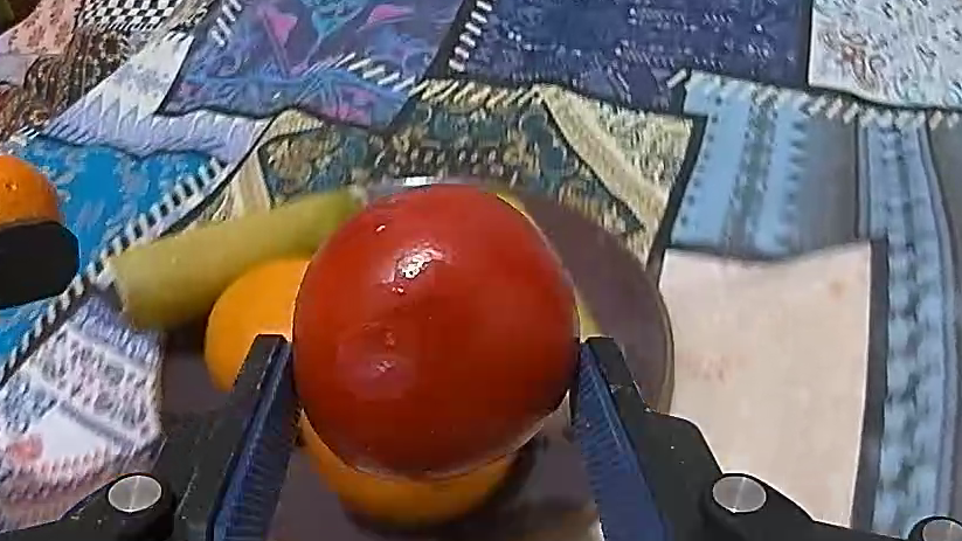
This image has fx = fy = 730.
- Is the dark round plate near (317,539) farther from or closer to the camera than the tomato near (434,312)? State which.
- Farther.
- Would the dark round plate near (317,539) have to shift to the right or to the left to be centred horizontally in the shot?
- Right.
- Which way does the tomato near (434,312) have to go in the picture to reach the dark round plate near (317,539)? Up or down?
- Down.
